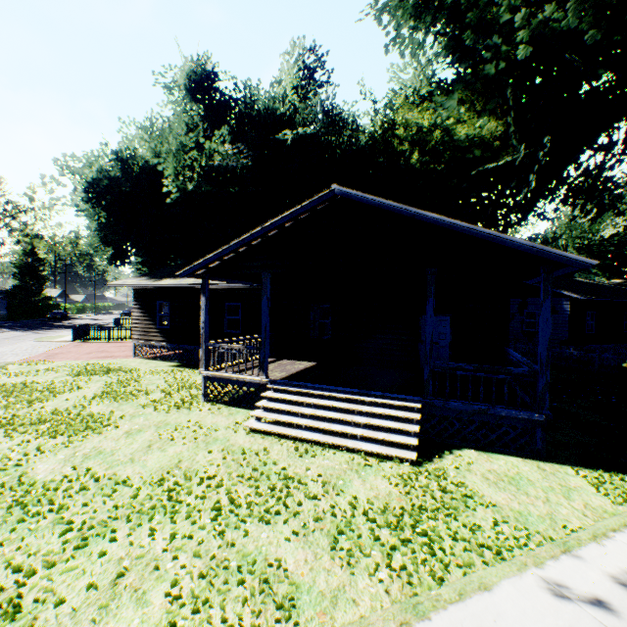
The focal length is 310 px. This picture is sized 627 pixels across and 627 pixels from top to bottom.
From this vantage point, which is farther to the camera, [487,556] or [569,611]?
[487,556]

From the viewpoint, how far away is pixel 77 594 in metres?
3.68

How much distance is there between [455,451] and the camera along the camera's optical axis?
7.63 meters

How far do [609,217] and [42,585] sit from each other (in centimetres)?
6800

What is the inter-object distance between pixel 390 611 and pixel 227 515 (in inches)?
106

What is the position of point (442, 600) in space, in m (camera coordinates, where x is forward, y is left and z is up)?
(3.59, -1.48, -3.28)

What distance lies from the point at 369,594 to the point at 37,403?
12.0 meters

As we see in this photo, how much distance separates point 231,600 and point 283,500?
1.85 meters

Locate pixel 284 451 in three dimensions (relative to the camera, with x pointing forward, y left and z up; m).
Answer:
(7.42, 0.68, -3.26)

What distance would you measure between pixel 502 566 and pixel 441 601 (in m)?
1.11

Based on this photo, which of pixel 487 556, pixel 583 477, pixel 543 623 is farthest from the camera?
pixel 583 477

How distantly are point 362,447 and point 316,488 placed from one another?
1787mm

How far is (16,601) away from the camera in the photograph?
3.58 metres

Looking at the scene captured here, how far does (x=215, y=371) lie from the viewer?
35.9 ft

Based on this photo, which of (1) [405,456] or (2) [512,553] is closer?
(2) [512,553]

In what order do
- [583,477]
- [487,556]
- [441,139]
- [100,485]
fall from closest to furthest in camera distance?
1. [487,556]
2. [100,485]
3. [583,477]
4. [441,139]

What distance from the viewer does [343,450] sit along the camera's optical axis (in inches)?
297

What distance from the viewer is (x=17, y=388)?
12.2 metres

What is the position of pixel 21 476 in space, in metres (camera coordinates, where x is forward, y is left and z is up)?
(6.07, 5.67, -3.16)

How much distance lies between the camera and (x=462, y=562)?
421 centimetres

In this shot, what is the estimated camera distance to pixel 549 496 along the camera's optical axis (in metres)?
5.85

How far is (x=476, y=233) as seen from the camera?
7242 millimetres

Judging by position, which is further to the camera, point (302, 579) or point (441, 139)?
point (441, 139)
